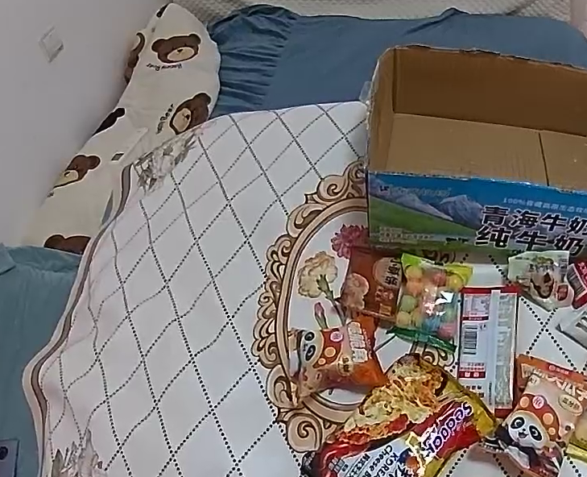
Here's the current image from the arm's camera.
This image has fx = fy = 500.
(1) Tell me the distance between the camera and point 543,65. (Unit: m)
Solution: 0.434
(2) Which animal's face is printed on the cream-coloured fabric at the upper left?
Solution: A brown bear
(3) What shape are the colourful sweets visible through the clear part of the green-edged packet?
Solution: Round, like balls
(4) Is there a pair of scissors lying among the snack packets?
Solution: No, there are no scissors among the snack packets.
